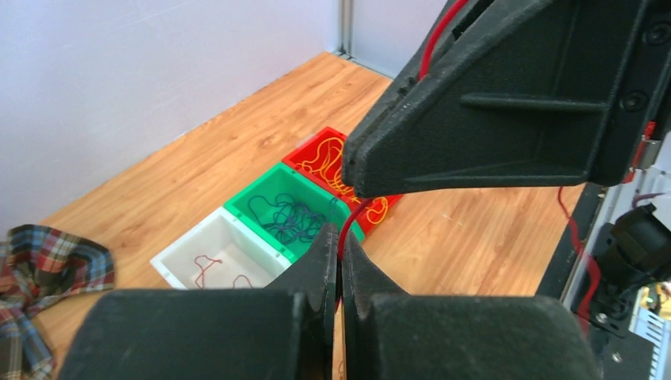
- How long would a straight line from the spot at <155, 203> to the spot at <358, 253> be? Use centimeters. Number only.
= 59.8
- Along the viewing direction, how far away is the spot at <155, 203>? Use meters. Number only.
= 0.604
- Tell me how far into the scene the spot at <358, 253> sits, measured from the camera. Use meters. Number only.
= 0.111
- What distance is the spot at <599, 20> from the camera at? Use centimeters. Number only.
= 9.6
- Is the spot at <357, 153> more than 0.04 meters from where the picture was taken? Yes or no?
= yes
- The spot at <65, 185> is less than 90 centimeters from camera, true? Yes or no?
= yes
